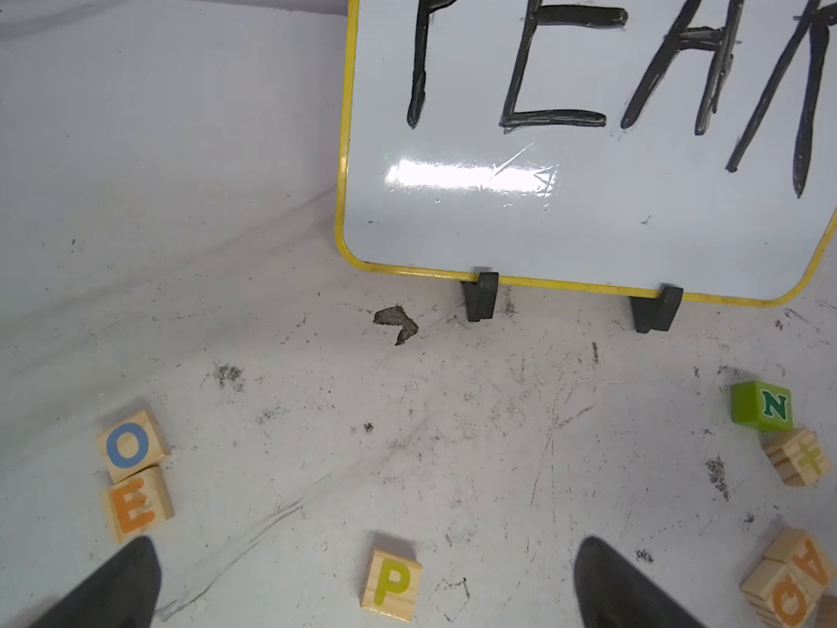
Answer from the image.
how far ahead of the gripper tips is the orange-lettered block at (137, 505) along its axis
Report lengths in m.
Around 0.107 metres.
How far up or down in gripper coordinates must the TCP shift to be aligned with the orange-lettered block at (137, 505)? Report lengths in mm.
Down by 104 millimetres.
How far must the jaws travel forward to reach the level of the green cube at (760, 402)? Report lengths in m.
Around 0.183 metres.
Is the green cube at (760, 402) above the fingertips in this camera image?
Yes.
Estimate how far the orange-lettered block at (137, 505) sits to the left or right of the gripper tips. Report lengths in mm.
Left by 134 millimetres.
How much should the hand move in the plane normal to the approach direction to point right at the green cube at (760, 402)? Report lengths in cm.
Right by 28.3 centimetres, down by 9.4 centimetres.
